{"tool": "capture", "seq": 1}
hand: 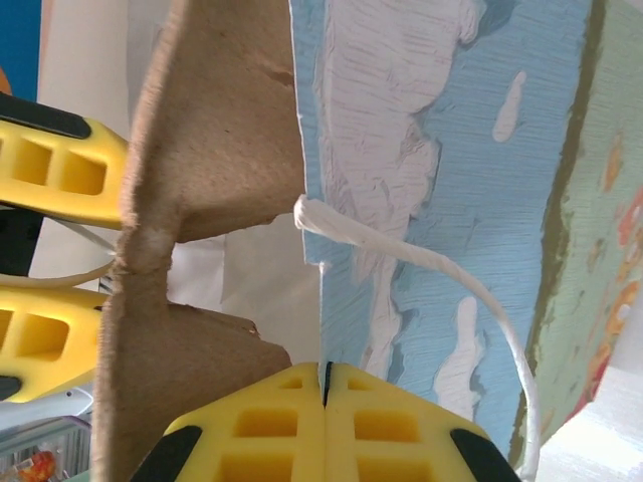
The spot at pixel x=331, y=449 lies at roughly 5.8 cm from the camera.
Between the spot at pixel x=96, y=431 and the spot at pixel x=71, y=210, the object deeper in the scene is the spot at pixel x=71, y=210.
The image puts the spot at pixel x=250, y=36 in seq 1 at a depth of 8.2 cm.
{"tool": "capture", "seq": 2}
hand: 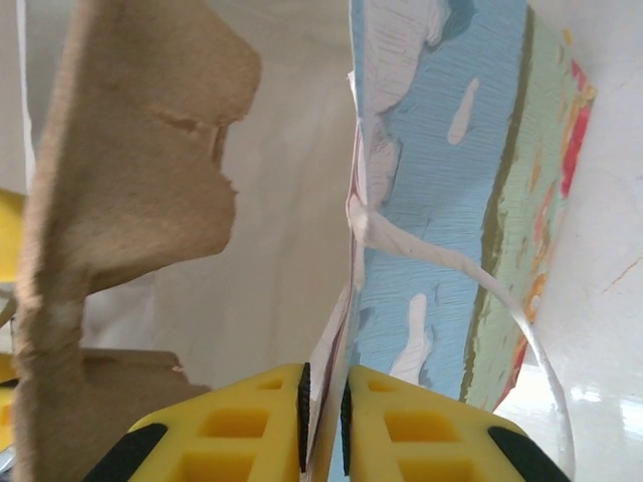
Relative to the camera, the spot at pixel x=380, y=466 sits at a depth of 5.3 cm.
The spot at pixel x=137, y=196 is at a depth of 8.2 cm.
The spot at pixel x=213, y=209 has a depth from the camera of 9.9 cm.
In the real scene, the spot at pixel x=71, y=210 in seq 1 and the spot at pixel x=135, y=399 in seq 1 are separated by 5.6 cm, point to point.
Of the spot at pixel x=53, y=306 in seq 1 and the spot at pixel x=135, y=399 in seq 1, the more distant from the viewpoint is the spot at pixel x=53, y=306 in seq 1.
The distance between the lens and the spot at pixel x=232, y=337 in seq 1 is 9.4 cm.
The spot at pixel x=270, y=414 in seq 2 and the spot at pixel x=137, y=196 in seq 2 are 5.1 cm apart.
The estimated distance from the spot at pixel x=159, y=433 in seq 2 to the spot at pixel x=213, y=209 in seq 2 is 5.4 cm.
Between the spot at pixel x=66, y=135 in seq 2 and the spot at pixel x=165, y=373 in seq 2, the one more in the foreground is the spot at pixel x=66, y=135 in seq 2.
